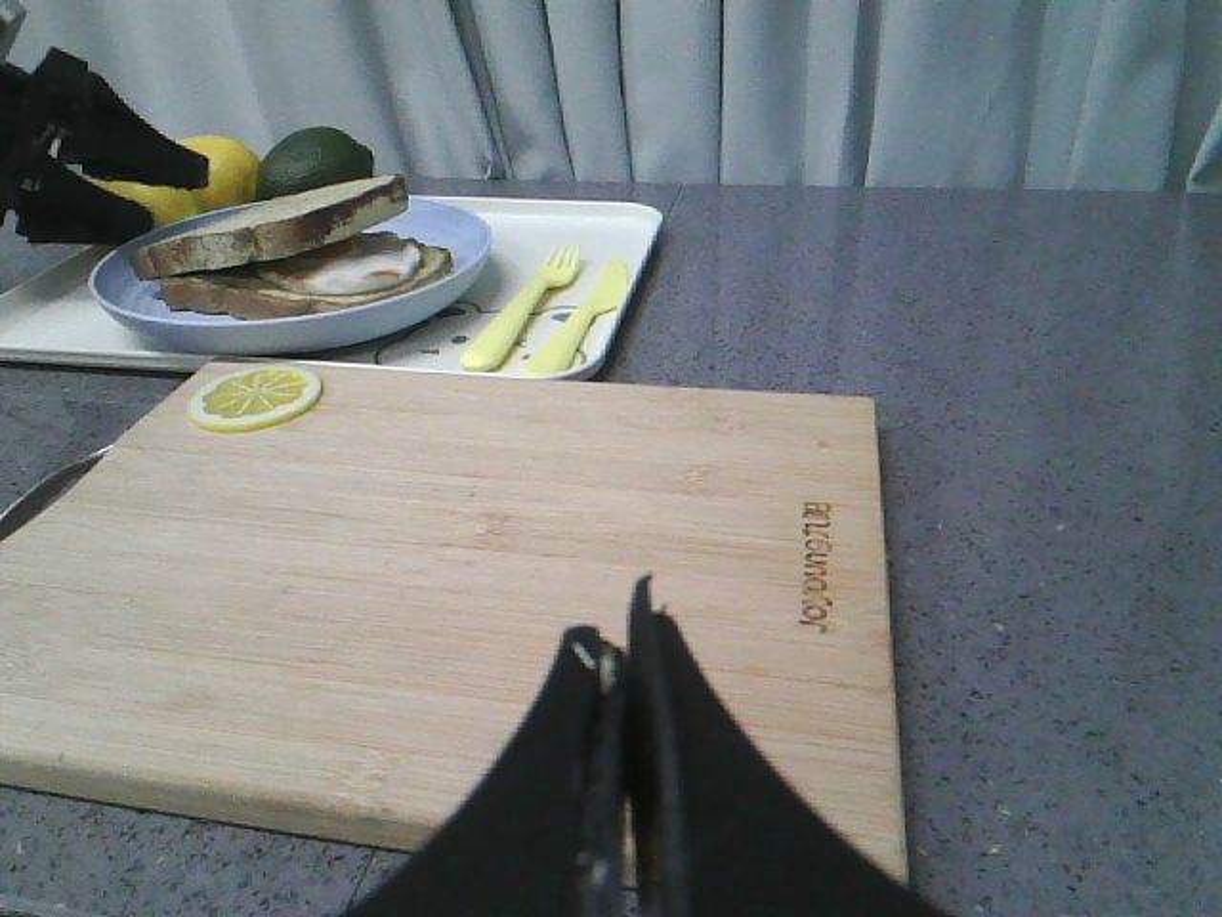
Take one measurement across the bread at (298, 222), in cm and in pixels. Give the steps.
Actual span ≈ 16.3 cm
Edge pixels: (135, 264), (405, 196)
Span in the image = √((405 - 135)² + (264 - 196)²) = 278 px
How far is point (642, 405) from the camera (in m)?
0.43
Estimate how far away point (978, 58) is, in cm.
67.0
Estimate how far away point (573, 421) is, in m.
0.42
